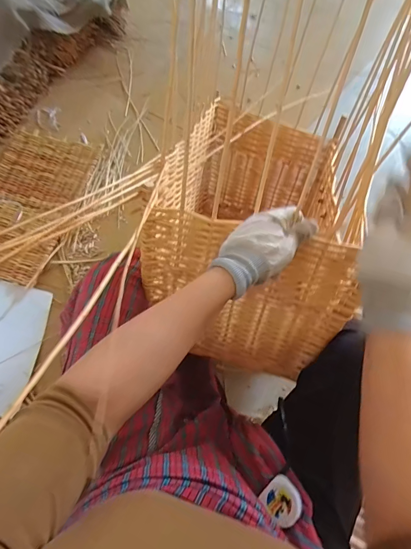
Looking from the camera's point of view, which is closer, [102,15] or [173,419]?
[173,419]

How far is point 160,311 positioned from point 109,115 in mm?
1079

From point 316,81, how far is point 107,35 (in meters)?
1.000

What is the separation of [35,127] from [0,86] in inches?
5.78

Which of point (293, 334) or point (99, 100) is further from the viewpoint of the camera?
point (99, 100)

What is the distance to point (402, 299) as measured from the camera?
0.308m

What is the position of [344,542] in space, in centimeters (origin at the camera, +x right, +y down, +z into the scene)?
(18.0, 34.7, 42.2)

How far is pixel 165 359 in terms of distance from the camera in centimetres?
35.6

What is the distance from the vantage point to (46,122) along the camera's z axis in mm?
1164

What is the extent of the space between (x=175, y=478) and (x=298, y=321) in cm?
29.7

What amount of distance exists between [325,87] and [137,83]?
2.462 feet

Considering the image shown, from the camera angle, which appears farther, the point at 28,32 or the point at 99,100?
the point at 99,100

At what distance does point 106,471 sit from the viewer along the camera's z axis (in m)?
0.462

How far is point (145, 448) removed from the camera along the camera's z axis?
0.493 metres

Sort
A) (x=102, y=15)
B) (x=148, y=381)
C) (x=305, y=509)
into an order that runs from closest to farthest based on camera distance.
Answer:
(x=148, y=381) → (x=305, y=509) → (x=102, y=15)

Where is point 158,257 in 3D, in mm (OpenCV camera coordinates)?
(-79, -28, 543)

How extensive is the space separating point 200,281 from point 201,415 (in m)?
0.318

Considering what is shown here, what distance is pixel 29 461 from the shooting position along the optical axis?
25.5cm

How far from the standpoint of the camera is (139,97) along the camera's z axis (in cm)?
120.8

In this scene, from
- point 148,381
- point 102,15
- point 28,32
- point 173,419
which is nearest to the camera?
point 148,381

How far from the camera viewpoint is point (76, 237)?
1037 millimetres

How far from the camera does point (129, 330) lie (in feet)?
1.158

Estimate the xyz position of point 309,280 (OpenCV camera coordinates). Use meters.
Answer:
(0.155, 0.008, 0.486)
